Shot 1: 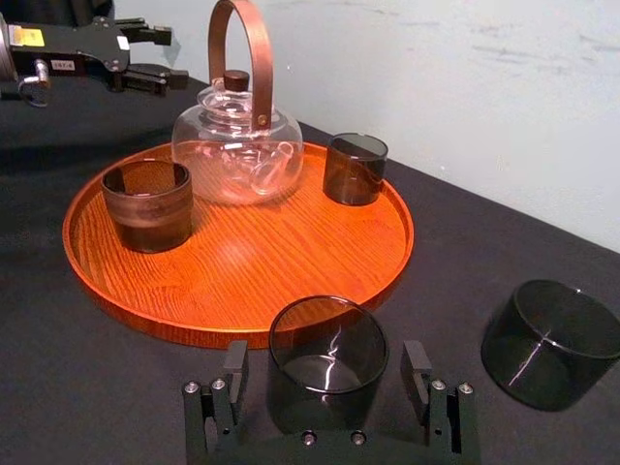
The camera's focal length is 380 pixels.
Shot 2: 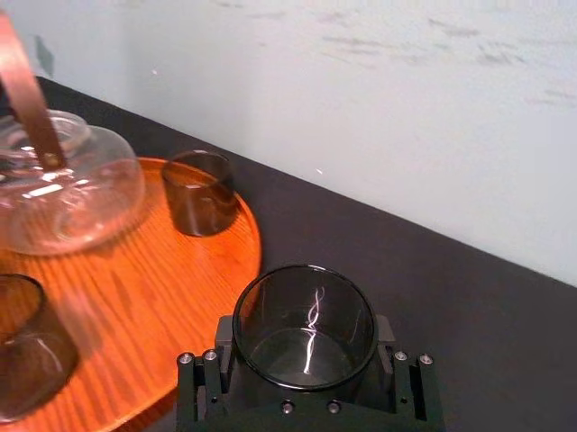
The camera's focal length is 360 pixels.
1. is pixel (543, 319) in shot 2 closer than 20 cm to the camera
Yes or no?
no
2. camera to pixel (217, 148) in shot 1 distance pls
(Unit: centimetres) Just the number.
36.4
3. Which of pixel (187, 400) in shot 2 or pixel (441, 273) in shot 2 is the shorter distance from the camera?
pixel (187, 400) in shot 2
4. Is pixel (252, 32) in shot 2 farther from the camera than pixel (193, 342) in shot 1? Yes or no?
yes
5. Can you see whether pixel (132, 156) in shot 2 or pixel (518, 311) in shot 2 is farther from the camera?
pixel (132, 156) in shot 2
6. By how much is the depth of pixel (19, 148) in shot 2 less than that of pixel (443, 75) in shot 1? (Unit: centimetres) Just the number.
18.3
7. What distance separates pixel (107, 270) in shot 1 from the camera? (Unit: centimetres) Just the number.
30.6
